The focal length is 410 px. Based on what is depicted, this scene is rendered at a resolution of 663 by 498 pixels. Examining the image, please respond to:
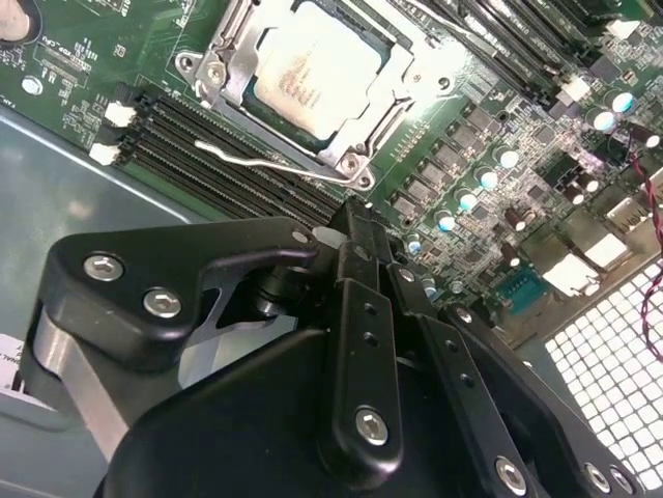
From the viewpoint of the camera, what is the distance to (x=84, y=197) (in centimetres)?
17.5

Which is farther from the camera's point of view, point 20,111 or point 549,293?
point 549,293

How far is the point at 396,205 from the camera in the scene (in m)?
0.199

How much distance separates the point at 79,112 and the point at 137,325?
16.3 centimetres

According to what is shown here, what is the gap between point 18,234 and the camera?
0.477 feet

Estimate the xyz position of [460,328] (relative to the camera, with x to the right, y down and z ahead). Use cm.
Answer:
(3.5, 2.2, 11.0)

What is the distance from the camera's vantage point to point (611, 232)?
184 mm

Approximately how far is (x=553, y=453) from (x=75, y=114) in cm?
21.5

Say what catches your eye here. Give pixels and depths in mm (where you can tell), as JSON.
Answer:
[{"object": "silver cpu cover", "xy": [236, 64], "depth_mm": 166}, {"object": "thin wire locking lever", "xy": [270, 164]}]

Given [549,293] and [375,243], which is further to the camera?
[549,293]

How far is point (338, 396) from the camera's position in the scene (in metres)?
0.065

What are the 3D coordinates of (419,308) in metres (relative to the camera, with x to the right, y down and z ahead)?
(0.024, 0.016, 0.109)

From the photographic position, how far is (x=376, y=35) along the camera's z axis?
162mm

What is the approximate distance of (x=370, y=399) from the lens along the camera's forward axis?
67mm

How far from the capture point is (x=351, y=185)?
20.0 centimetres

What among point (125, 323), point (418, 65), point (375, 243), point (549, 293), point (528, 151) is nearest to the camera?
point (125, 323)

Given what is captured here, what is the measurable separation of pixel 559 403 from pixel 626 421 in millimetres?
94

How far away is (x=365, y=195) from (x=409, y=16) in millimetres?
80
